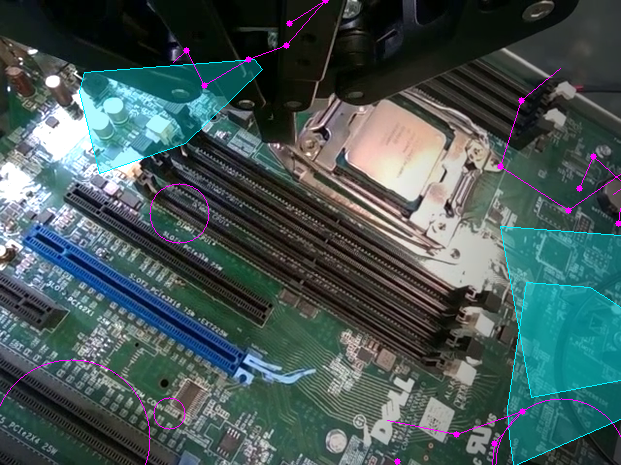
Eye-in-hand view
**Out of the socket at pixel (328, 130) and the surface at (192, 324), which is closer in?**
The surface at (192, 324).

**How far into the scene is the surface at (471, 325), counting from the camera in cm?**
14.9 cm.

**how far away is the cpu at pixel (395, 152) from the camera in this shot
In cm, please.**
17.7 cm.

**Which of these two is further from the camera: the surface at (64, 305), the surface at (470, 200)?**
The surface at (470, 200).

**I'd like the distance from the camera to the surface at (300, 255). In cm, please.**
15.6 cm.

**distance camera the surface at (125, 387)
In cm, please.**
13.6 cm.

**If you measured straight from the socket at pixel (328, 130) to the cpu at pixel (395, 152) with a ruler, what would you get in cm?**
3.3 cm.

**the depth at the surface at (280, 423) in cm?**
14.2 cm.

